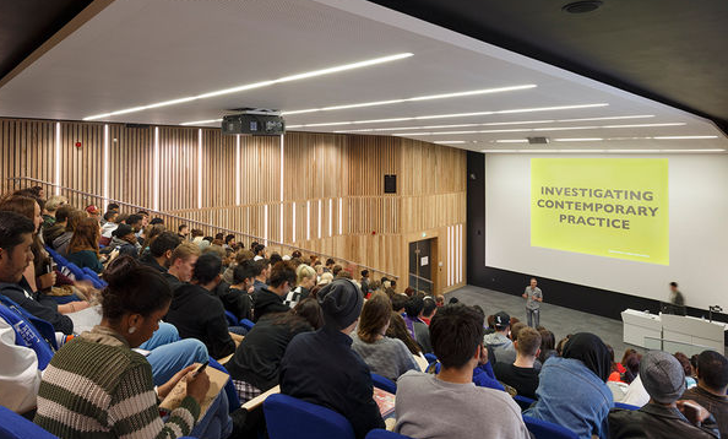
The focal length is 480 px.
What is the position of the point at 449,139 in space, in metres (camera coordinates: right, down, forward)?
(2.76, -2.60, 15.57)

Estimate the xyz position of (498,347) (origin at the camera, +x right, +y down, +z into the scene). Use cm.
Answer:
(159, 151, 578)

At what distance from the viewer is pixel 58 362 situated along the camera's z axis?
5.47 feet

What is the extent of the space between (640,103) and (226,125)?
6.38 metres

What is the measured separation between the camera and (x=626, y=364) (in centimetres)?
585

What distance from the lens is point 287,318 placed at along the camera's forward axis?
3.41 m

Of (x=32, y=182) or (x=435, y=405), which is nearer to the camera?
(x=435, y=405)

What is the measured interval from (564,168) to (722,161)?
435 cm

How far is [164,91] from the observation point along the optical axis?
6.12m

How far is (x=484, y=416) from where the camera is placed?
1.99 m

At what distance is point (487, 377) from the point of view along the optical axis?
366cm

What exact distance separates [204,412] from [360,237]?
50.2 ft

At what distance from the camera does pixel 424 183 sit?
60.2 feet

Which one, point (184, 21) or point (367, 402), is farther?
point (184, 21)

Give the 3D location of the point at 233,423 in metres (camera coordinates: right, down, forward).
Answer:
(-0.71, 1.12, 2.70)

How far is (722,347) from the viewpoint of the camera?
12014 millimetres

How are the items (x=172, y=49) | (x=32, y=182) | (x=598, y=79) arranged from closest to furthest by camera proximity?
(x=172, y=49) < (x=598, y=79) < (x=32, y=182)

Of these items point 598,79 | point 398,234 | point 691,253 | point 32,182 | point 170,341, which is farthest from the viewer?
point 398,234

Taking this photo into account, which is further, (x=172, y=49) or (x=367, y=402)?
(x=172, y=49)

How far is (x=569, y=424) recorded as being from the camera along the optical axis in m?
3.06

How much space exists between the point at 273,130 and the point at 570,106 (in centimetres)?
470

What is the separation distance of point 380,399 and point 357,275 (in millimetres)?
13338

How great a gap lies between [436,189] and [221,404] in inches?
670
